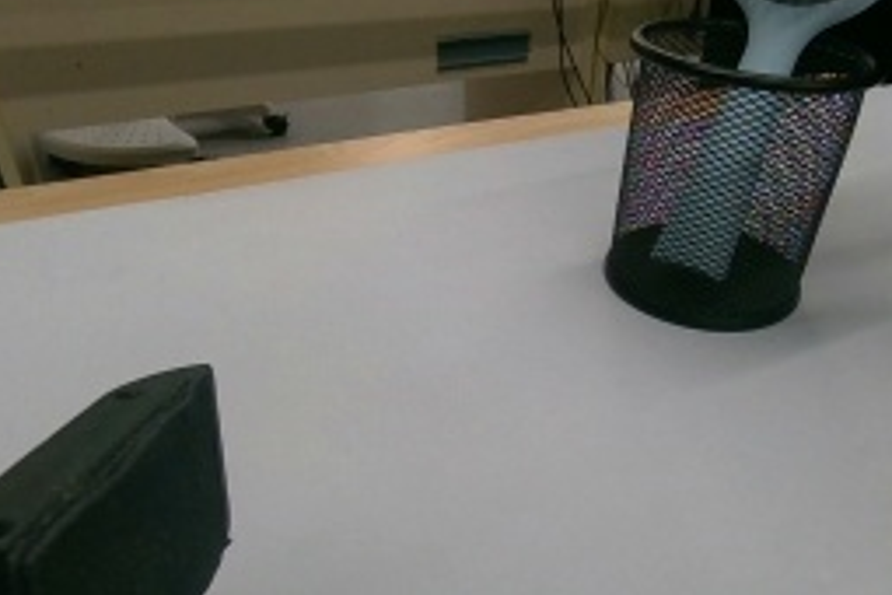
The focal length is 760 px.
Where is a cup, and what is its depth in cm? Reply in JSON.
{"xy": [739, 134], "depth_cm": 25.9}
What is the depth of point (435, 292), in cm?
31.5
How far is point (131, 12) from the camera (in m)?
1.210
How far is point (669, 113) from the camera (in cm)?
27.1
